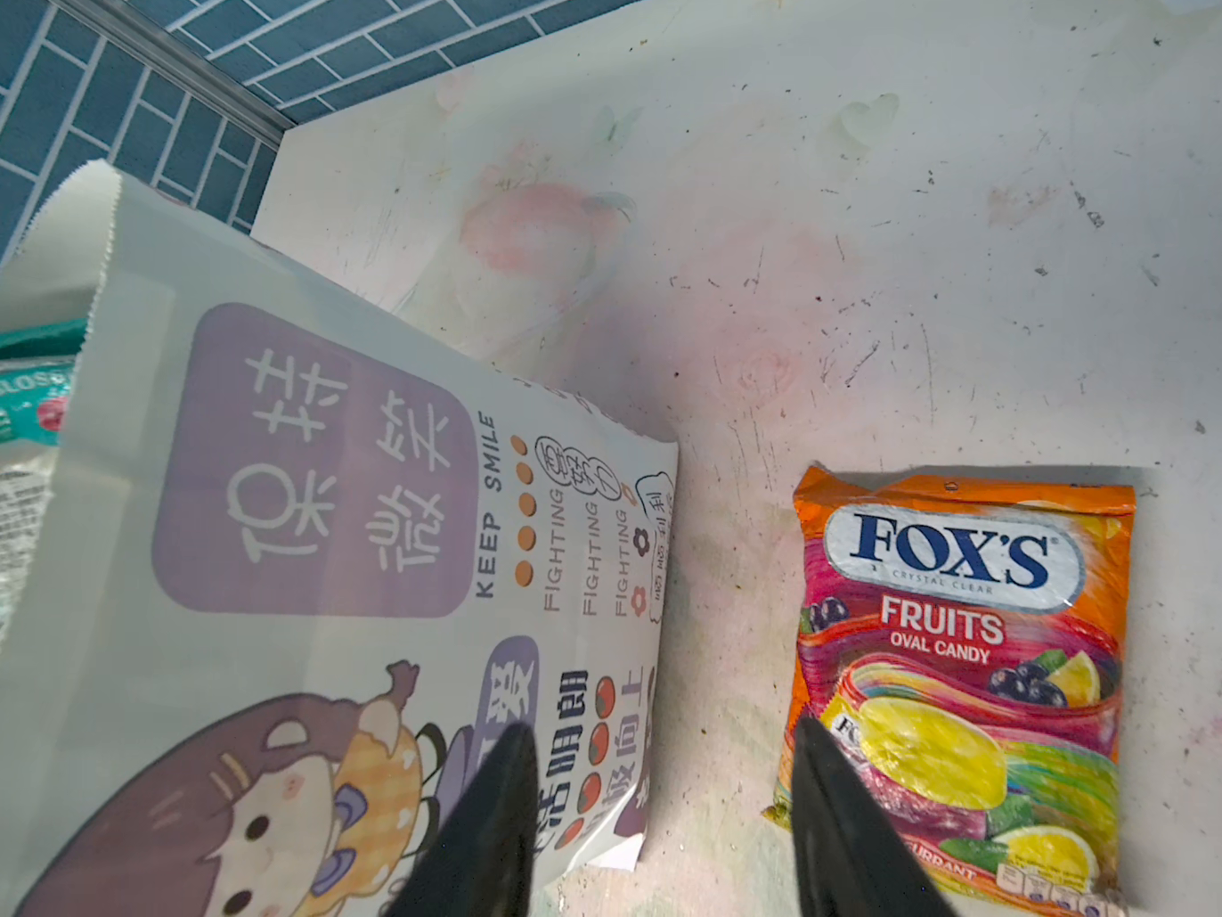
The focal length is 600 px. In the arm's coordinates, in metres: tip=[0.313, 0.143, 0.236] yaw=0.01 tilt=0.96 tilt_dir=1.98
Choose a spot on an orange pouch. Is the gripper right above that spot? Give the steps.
Orange pouch: at (967, 580)
Going straight down, the gripper lands at: (867, 699)
Error right in the picture ≈ 0.043 m
Error up in the picture ≈ 0.043 m
Picture right, in the arm's axes = (cos(yaw), sin(yaw)) = (cos(0.01), sin(0.01)) = (1.000, 0.010)
Picture up, in the arm's axes = (-sin(yaw), cos(yaw)) = (-0.010, 1.000)
Move = error right * picture right + error up * picture up = 0.043 * (1.000, 0.010) + 0.043 * (-0.010, 1.000) = (0.043, 0.043) m
Target = tip + move = (0.313, 0.143) + (0.043, 0.043) = (0.356, 0.186) m
Distance to move = sqrt(0.043^2 + 0.043^2) = 0.061 m
Lined up (within 0.02 m)? 0.061 >= 0.02, so no
